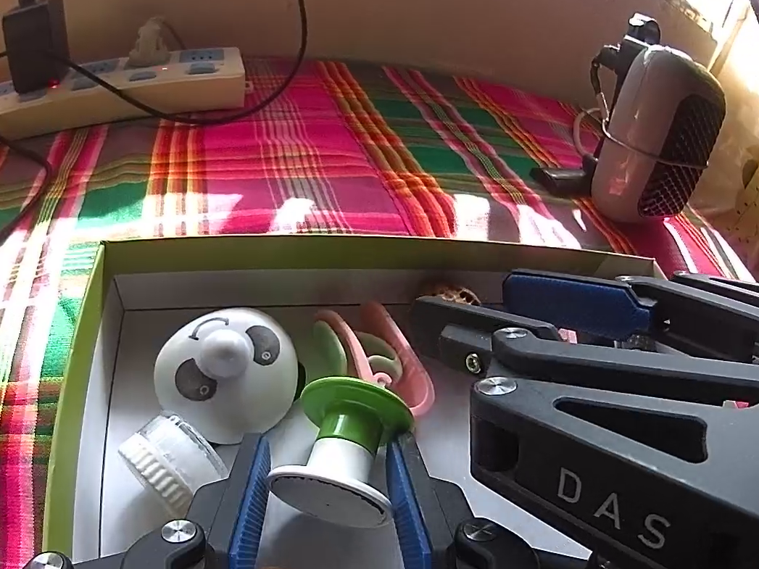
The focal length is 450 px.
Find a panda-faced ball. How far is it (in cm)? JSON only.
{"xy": [227, 370], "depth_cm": 12.5}
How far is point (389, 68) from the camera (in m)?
0.372
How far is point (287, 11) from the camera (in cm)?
32.4
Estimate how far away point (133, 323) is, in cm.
15.1
